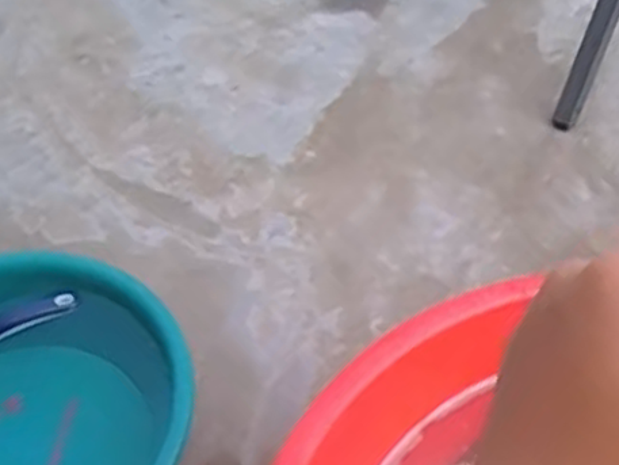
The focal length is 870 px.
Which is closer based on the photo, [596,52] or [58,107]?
[596,52]

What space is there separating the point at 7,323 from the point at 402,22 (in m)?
0.74

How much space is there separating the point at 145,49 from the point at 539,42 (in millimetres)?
568

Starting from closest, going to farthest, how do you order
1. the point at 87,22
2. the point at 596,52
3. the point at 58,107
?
1. the point at 596,52
2. the point at 58,107
3. the point at 87,22

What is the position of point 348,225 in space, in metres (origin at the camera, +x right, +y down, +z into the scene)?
(0.046, -0.008, 1.036)

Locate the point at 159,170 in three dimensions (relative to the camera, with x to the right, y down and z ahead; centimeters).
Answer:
(-19.3, -8.0, 111.7)

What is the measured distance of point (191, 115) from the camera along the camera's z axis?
1178 mm

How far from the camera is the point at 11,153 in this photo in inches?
45.17

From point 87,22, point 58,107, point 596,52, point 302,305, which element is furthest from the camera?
point 87,22

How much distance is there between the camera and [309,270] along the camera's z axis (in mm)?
983

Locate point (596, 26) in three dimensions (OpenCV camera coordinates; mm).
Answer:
(347, -249, 1070)

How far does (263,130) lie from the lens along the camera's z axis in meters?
1.15

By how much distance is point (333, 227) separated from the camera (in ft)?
3.40

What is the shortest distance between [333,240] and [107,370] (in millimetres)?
326

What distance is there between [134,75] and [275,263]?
427mm

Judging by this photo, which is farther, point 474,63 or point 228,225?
point 474,63

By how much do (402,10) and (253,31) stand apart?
0.736 ft

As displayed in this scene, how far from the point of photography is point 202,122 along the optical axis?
1.17 meters

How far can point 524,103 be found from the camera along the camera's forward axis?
1167 millimetres

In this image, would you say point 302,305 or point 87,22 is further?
point 87,22

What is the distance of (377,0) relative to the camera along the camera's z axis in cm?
133.3

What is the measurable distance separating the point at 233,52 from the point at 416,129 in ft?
1.02

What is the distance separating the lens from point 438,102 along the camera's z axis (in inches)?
46.07
